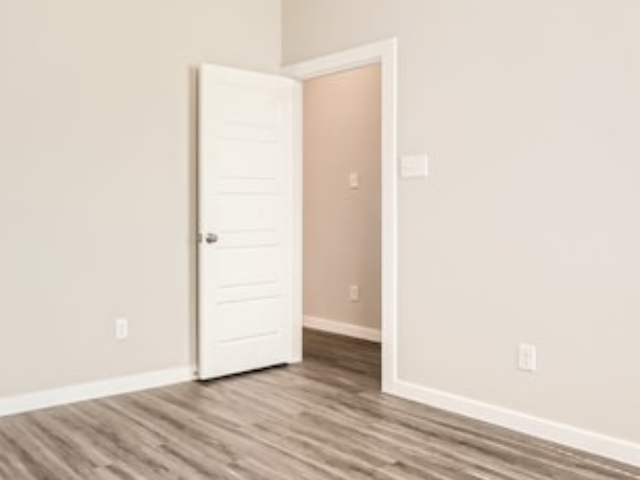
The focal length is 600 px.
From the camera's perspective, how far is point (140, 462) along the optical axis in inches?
110

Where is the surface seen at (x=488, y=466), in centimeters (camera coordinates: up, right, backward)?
(-102, 73, -308)

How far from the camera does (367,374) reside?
15.0 feet

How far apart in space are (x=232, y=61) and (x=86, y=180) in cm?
151

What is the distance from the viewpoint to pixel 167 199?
13.3 feet

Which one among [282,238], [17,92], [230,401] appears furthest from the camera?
[282,238]

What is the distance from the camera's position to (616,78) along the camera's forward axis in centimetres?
320

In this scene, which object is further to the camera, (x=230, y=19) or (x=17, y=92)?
(x=230, y=19)

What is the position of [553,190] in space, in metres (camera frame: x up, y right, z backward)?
(0.27, 1.15, -3.42)

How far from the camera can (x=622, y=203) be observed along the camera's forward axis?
10.5ft

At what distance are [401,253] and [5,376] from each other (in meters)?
2.52

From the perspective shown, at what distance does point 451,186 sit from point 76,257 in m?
2.31

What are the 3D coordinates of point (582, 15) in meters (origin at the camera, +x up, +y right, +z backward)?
(1.12, 1.26, -3.27)

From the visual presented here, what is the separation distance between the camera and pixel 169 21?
4.00 metres

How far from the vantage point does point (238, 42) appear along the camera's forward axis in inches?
175

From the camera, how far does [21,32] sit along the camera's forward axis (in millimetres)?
3221

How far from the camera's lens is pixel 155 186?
3.98 meters

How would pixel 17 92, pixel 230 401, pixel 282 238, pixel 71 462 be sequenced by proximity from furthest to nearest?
1. pixel 282 238
2. pixel 230 401
3. pixel 17 92
4. pixel 71 462

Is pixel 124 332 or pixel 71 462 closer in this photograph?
pixel 71 462

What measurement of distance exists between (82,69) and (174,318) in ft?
5.87

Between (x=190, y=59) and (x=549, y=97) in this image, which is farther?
(x=190, y=59)

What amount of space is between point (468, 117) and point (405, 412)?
174cm

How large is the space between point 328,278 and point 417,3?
2.88m
